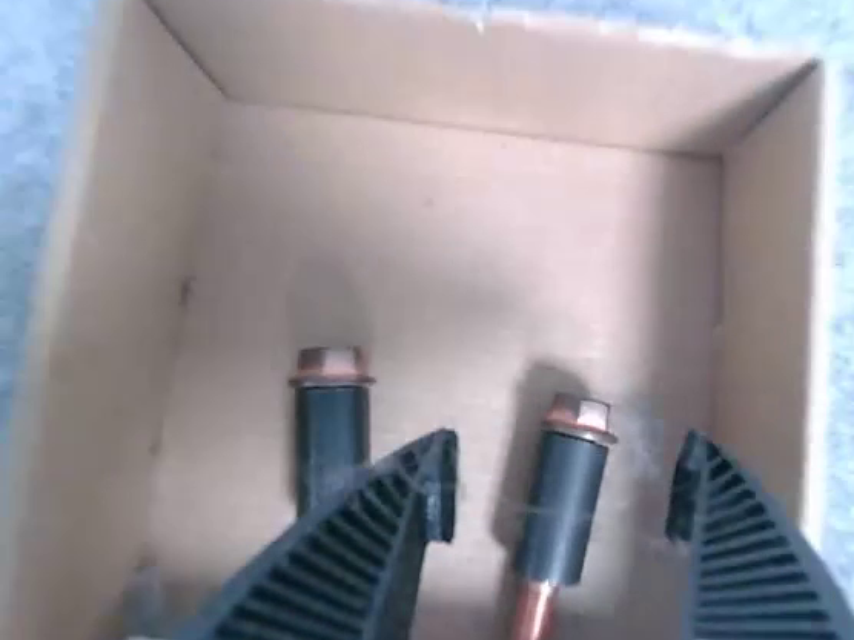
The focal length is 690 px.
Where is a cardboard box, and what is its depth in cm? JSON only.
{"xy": [461, 68], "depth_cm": 16.6}
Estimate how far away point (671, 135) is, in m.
0.189
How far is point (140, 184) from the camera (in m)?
0.154
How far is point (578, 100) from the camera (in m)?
0.176
